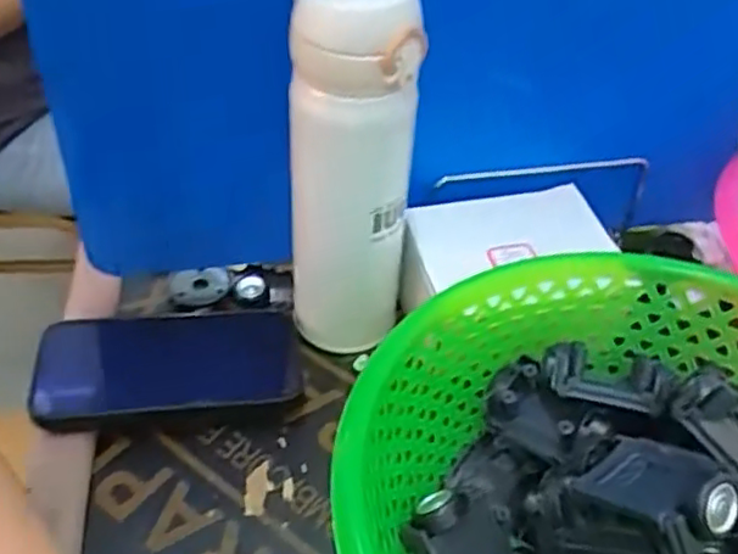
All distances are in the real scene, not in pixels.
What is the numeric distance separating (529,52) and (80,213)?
30.0 centimetres

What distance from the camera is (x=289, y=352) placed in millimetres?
460

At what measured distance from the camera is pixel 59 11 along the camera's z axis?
289 millimetres

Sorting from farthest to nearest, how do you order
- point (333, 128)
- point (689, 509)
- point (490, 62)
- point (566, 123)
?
point (566, 123) → point (490, 62) → point (333, 128) → point (689, 509)

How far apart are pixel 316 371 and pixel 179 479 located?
0.104 m

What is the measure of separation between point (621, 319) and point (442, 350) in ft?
0.334

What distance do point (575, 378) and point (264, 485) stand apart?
0.554 ft

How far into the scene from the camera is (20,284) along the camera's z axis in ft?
3.677

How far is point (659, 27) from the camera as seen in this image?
49.1cm

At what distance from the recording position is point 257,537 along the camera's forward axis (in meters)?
0.376

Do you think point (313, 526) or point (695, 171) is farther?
point (695, 171)

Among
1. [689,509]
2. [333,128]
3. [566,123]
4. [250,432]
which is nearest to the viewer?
[689,509]

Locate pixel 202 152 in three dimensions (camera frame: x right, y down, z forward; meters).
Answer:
(-0.094, -0.070, 0.419)

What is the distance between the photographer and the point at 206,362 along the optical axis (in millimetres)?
443

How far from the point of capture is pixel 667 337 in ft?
1.315

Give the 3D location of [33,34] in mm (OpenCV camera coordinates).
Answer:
(-146, -105, 318)

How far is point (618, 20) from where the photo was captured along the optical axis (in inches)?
18.72

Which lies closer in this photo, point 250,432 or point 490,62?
point 250,432

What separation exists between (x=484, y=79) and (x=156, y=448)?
300 millimetres

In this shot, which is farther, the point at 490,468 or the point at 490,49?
the point at 490,49

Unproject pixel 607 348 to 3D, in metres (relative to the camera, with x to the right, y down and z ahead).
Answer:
(0.127, 0.038, 0.408)

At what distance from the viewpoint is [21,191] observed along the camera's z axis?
0.982 metres

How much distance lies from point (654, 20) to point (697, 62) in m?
0.057
